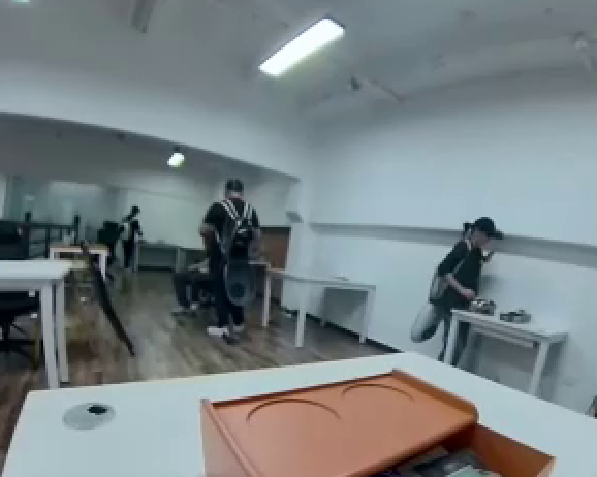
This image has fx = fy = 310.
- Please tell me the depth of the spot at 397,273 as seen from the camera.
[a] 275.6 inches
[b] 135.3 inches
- b
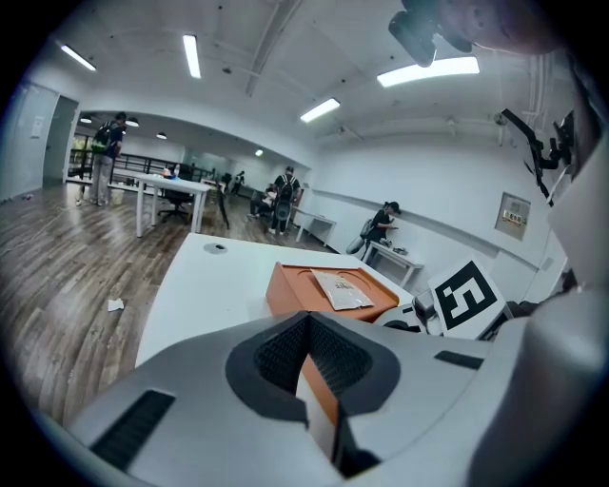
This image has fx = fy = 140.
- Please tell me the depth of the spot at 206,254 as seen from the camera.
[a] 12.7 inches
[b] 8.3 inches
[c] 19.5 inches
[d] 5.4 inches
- a
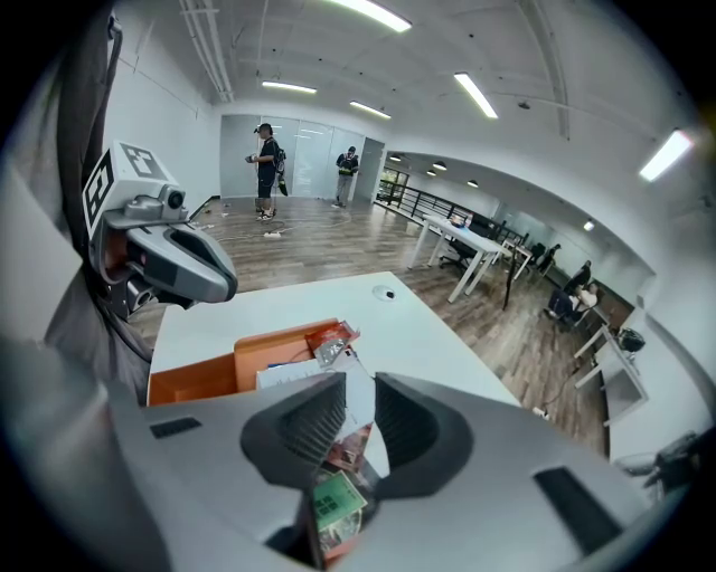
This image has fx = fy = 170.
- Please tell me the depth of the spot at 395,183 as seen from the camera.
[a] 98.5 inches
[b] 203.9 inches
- b
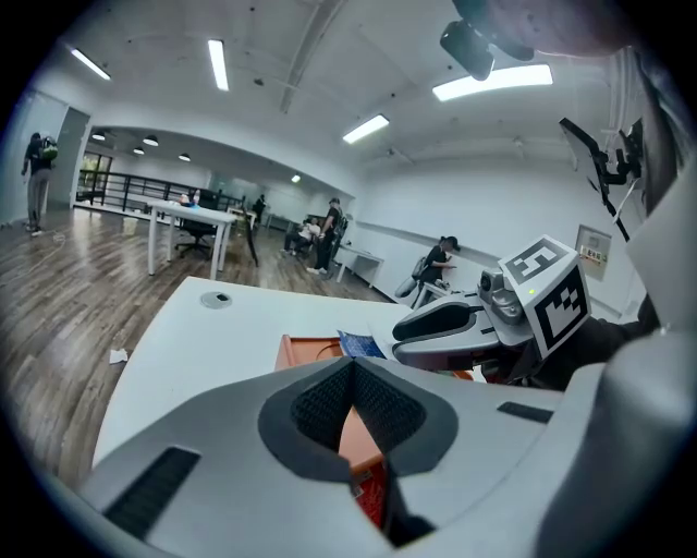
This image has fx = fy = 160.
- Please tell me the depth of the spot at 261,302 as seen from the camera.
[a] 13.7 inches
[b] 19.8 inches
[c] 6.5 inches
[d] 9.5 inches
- a
